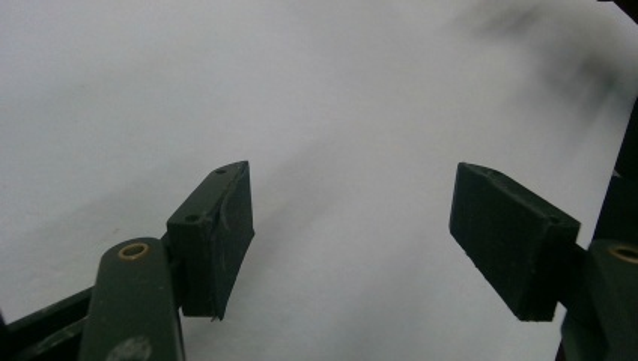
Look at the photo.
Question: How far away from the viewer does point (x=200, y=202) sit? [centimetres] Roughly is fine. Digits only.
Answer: 8

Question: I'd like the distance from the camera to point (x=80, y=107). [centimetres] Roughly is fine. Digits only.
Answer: 14

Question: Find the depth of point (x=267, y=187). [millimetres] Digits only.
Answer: 151

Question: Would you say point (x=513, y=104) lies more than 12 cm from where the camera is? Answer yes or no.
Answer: Yes.

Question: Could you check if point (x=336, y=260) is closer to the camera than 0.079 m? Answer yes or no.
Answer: No.

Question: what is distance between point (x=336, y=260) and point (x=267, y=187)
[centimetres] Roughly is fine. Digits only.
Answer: 5

